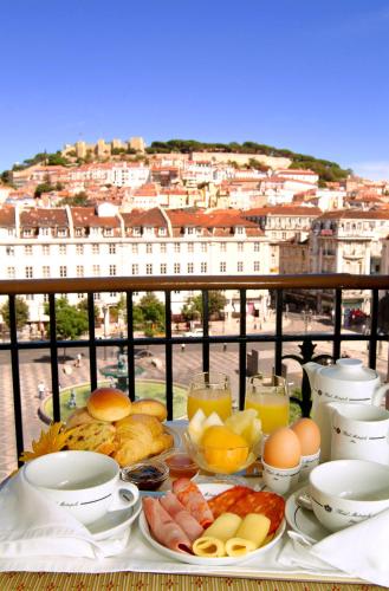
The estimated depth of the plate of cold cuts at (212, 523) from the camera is 93cm.
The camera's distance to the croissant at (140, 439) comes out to 110cm.
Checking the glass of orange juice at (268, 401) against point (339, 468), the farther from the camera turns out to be the glass of orange juice at (268, 401).
